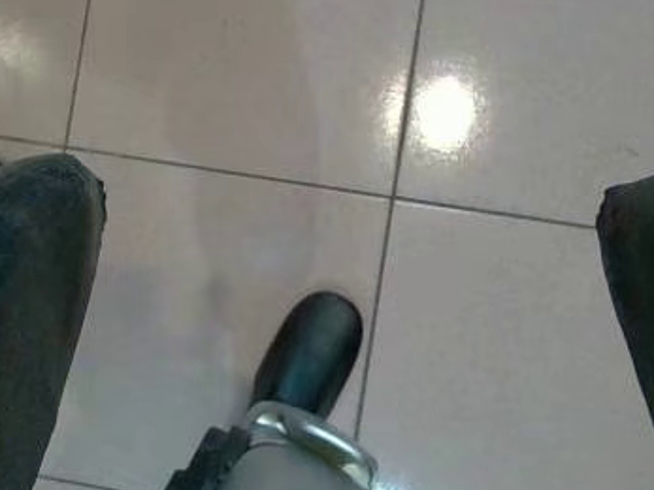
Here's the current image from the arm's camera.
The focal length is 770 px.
So which is further, the spot at (x=325, y=445) or the spot at (x=583, y=21)?
Answer:
The spot at (x=583, y=21)
The spot at (x=259, y=357) is how far from the camera?
Answer:
72 centimeters
Can you tell how far the spot at (x=217, y=134) is from the camera?
Answer:
70 centimeters
